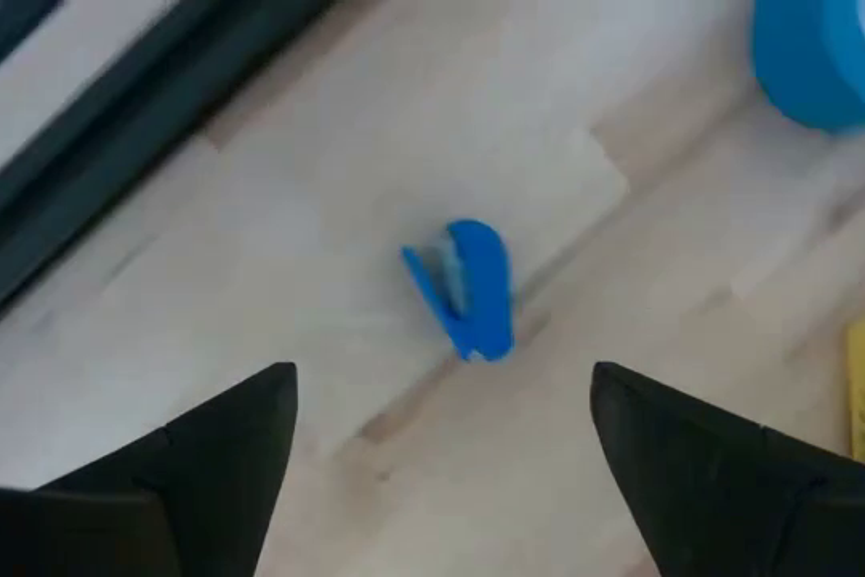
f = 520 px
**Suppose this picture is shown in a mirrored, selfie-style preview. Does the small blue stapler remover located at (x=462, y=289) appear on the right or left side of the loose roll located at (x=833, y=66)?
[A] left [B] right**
[B] right

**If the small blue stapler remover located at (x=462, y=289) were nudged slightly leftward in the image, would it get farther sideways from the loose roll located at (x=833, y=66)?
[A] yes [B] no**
[A] yes

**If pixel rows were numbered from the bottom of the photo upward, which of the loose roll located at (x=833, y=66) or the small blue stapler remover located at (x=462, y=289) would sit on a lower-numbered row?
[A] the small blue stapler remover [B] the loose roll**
[A] the small blue stapler remover

